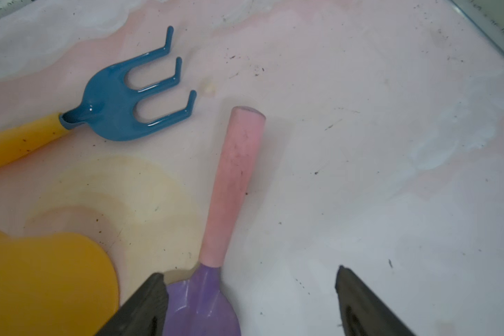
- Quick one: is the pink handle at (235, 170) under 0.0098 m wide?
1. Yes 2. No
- 2
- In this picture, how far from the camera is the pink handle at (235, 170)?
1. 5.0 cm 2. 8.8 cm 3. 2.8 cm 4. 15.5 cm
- 4
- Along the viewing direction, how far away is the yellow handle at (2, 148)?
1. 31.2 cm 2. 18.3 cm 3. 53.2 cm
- 2
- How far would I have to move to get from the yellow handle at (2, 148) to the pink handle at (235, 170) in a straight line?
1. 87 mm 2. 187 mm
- 2
